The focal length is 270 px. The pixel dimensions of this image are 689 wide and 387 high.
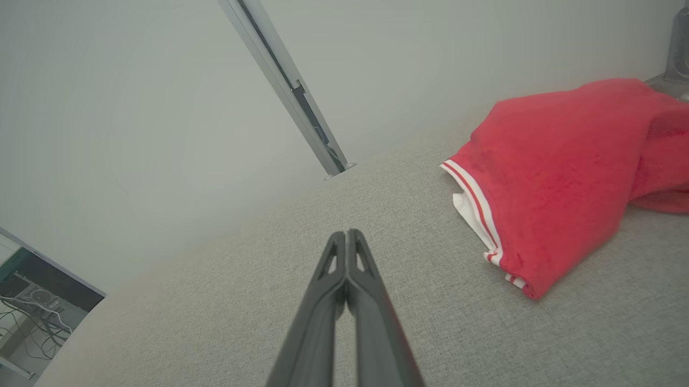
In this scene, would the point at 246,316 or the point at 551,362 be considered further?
the point at 246,316

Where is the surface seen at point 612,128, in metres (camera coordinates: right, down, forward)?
(0.206, -0.066, 0.193)

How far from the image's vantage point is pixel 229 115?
2.239 ft

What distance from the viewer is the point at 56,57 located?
1.887 feet

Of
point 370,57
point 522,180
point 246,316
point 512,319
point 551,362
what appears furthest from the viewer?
point 370,57

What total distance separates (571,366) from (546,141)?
0.18m

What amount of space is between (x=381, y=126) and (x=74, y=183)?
35.22 inches

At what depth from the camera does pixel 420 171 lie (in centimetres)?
36.8

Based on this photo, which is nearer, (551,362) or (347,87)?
(551,362)

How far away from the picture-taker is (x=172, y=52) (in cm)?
59.9

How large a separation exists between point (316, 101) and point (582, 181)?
0.61m

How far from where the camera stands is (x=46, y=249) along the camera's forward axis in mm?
840

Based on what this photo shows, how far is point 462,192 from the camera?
29.6 cm

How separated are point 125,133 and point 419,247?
2.652 feet

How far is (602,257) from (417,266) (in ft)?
0.45

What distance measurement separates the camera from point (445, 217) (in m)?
0.28

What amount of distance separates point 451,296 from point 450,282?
1.3cm

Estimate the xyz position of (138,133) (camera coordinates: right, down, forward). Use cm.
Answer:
(-53.8, -21.4, 68.5)

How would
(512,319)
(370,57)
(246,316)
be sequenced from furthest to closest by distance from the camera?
(370,57)
(246,316)
(512,319)

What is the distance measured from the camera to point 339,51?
0.62m

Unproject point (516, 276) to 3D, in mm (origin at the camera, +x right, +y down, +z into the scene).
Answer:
(127, 45, 190)

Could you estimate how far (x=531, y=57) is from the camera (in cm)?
64.6

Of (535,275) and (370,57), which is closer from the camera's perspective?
(535,275)
